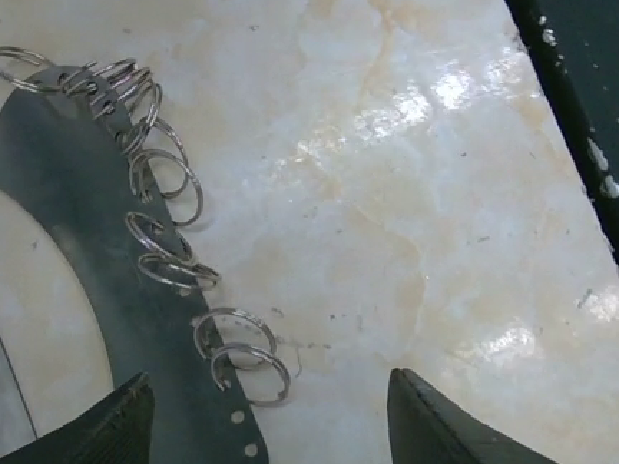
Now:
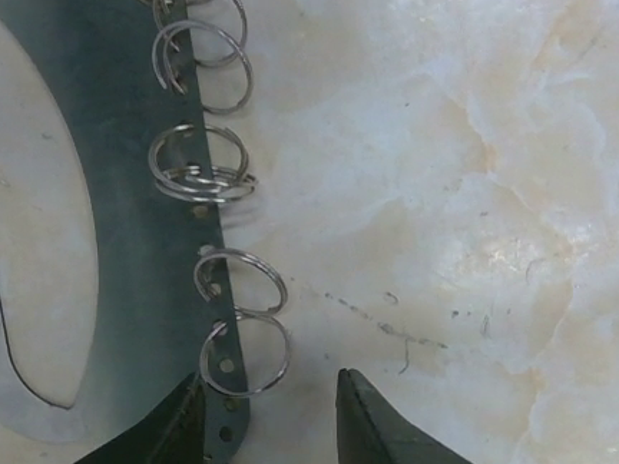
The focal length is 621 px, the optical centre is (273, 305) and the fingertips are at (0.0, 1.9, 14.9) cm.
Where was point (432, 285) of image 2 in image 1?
[308, 296]
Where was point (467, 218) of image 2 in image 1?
[327, 236]
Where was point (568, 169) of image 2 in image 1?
[398, 186]
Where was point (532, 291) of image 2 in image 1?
[391, 287]
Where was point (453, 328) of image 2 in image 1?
[333, 330]
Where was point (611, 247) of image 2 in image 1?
[446, 241]
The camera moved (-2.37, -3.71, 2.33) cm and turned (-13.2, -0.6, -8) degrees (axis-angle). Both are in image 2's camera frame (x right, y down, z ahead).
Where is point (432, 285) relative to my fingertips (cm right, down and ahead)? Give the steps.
Same point in image 1: (308, 296)
Lens distortion: small
Without the rotation = (308, 296) rotated by (13.2, 0.6, 8) degrees = (327, 156)
Shift in y = 156 - 285 = -129 px
Pixels from centre = 156 - 305 = -149 px
Depth = (focal length × move down - pixels from centre × move ahead) / shift = (621 × (-3.71) - (-149) × 2.33) / (-129) = (-2303.91 - (-347.17)) / (-129) = -1956.74 / (-129) = 15.2 cm
Right of the camera = (x - centre x) × depth / focal length = (432 - 273) × 15.2 / 621 = 3.9 cm
Down from the camera = (y - centre y) × depth / focal length = (285 - 305) × 15.2 / 621 = -0.5 cm
From the fingertips = (right, down, depth) - fingertips = (3.9, -0.5, 15.2) - (0.0, 1.9, 14.9) = (3.9, -2.4, 0.3) cm
Between the fingers? no
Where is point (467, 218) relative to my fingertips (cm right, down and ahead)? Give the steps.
Same point in image 1: (327, 236)
Lens distortion: small
Without the rotation = (327, 236) rotated by (13.2, 0.6, 8) degrees = (357, 94)
Shift in y = 94 - 218 = -124 px
Pixels from centre = 94 - 305 = -211 px
Depth = (focal length × move down - pixels from centre × move ahead) / shift = (621 × (-3.71) - (-211) × 2.33) / (-124) = (-2303.91 - (-491.63)) / (-124) = -1812.28 / (-124) = 14.6 cm
Right of the camera = (x - centre x) × depth / focal length = (467 - 273) × 14.6 / 621 = 4.6 cm
Down from the camera = (y - centre y) × depth / focal length = (218 - 305) × 14.6 / 621 = -2.0 cm
From the fingertips = (right, down, depth) - fingertips = (4.6, -2.0, 14.6) - (0.0, 1.9, 14.9) = (4.6, -3.9, -0.3) cm
Between the fingers? no
